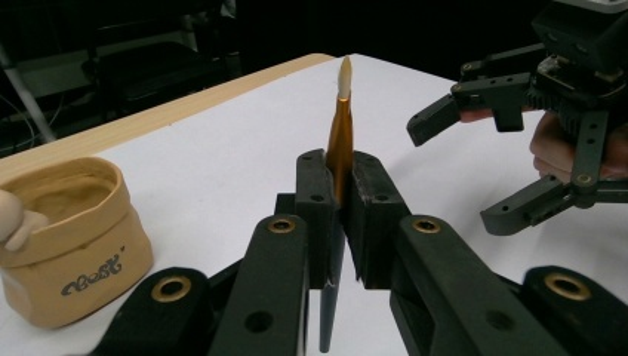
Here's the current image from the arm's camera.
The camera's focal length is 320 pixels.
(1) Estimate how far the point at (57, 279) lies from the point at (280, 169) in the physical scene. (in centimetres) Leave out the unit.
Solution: 20.3
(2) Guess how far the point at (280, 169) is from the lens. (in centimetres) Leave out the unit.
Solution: 33.7
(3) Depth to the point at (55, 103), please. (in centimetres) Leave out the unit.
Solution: 154.4
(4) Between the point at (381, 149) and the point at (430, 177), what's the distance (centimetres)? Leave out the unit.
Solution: 6.5
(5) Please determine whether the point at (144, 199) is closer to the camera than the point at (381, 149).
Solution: yes
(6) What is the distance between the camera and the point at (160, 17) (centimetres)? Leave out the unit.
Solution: 100.8
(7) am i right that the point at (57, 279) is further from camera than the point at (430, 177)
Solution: no
